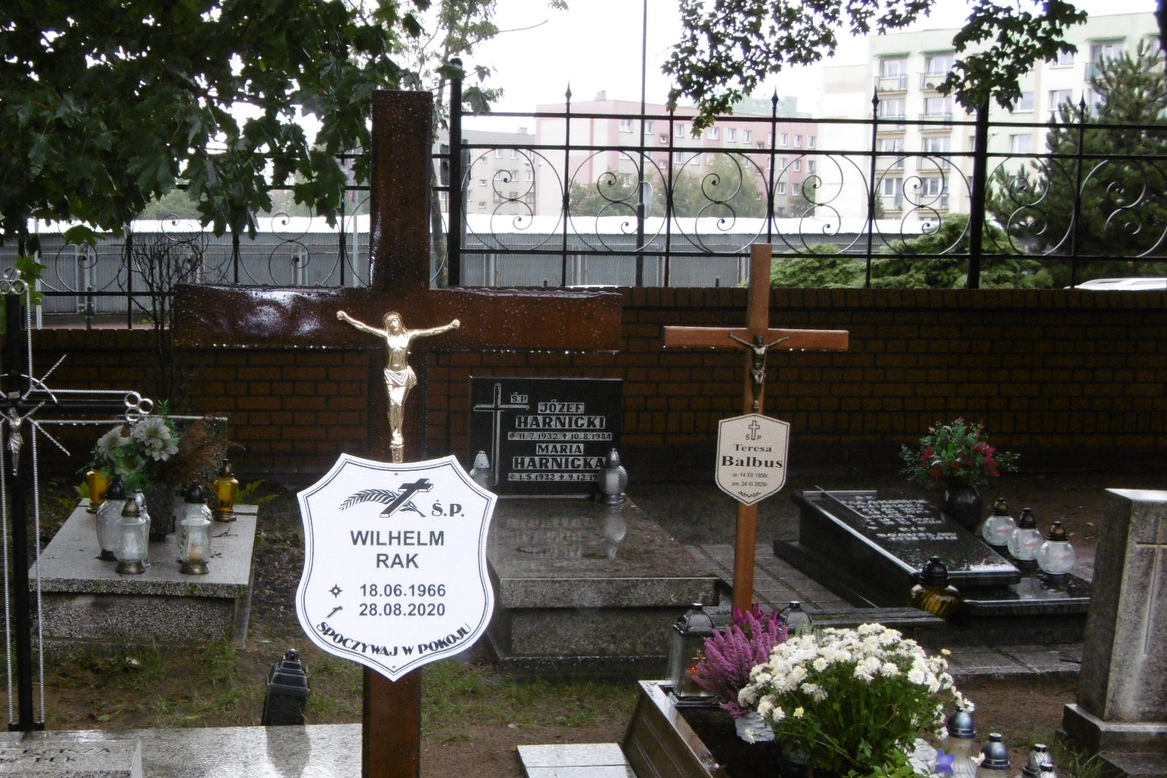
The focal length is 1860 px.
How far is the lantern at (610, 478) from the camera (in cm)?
781.2
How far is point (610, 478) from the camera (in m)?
7.747
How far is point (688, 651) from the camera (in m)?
4.973
